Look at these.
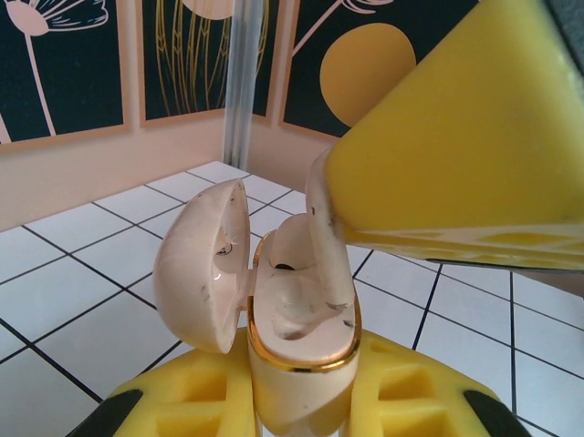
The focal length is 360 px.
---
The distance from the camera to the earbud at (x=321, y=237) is 3in.
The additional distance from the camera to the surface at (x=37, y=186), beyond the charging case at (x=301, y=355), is 16in.
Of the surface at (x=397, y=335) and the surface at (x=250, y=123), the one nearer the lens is the surface at (x=397, y=335).
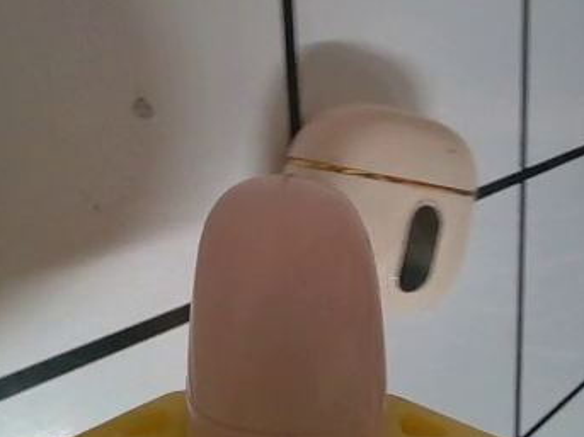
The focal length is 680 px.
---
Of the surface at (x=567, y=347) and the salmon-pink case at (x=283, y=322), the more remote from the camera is the surface at (x=567, y=347).
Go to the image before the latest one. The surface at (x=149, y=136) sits 24in from the camera.
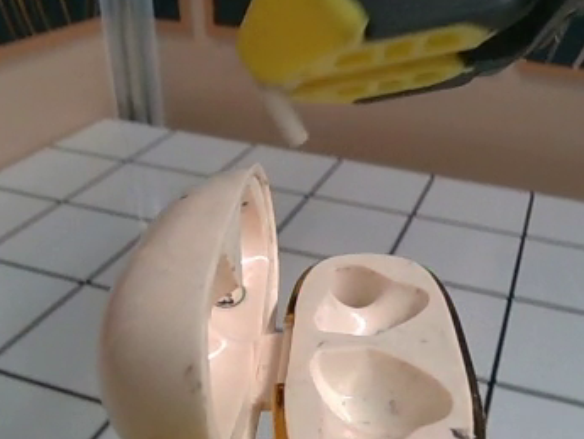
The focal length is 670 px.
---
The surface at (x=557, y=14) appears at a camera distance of 7in.
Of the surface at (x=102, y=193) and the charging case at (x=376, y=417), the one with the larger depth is the surface at (x=102, y=193).
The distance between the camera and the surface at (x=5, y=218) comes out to 23in.
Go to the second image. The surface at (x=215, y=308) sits 3in from the camera.
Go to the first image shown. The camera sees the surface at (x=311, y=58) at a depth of 27in.
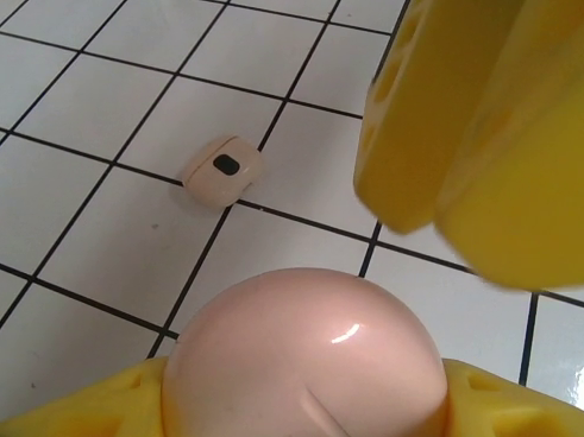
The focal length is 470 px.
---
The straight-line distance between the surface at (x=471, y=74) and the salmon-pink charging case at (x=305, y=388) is 3in.
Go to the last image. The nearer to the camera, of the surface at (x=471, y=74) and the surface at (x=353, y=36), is the surface at (x=471, y=74).
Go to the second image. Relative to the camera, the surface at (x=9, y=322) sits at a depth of 4in.
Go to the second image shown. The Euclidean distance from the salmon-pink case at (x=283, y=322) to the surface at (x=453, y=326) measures 6in.
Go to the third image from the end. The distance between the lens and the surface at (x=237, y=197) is 3in.
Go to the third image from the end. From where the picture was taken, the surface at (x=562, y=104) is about 9in away.
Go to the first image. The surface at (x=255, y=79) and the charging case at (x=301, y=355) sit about 30in from each other.
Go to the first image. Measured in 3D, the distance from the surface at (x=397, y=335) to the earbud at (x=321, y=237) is 15in.
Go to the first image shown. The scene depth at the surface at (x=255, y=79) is 29in.
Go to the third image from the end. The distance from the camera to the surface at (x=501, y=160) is 8in.
